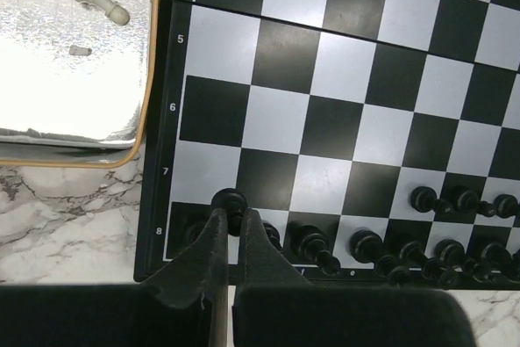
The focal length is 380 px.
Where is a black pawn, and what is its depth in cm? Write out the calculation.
Pixel: (310, 242)
Edges: (293, 233), (338, 262)
Size in the image = √((338 − 293)² + (262 − 233)²) = 54 px
Real size ≈ 3.0 cm
Distance = focal length × real size ÷ size in the image = 380 × 3.0 ÷ 54 = 21.1 cm
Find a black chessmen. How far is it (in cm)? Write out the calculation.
Pixel: (426, 202)
Edges: (409, 198), (448, 201)
Size in the image = √((448 − 409)² + (201 − 198)²) = 39 px
Real size ≈ 2.2 cm
Distance = focal length × real size ÷ size in the image = 380 × 2.2 ÷ 39 = 21.4 cm
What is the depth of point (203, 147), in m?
0.190
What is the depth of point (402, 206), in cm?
22.5
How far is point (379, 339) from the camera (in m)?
0.031
